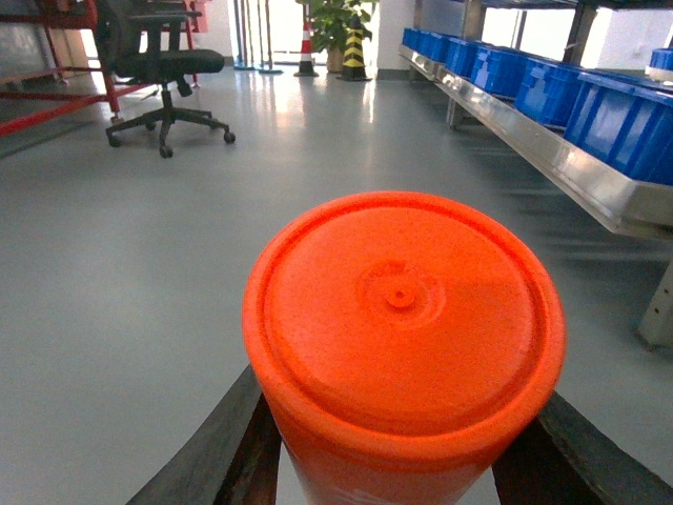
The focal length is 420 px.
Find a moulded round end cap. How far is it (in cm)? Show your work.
Pixel: (402, 337)
Edge pixels: (246, 348), (565, 348)
Size in pixels = 565 - 246 = 319 px
Actual size: about 4.7 cm
Distance = focal length * actual size / size in pixels = 420 * 4.7 / 319 = 6.2 cm
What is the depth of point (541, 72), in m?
1.280
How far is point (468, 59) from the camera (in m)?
1.951
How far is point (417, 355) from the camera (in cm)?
6.2
